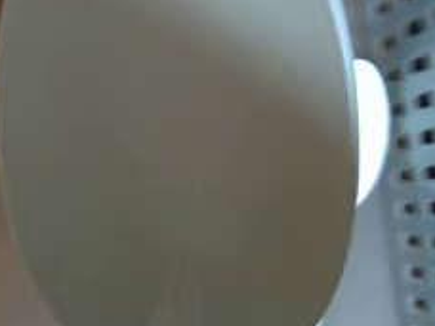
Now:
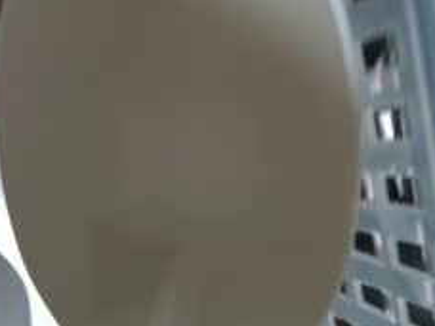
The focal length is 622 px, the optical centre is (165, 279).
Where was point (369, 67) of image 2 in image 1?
out of view
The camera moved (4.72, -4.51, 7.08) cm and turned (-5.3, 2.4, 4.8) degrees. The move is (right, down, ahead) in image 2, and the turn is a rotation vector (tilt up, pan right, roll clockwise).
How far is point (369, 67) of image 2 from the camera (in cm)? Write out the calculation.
In image 1: out of view, so can't triangulate
Estimated depth ≈ 12.1 cm
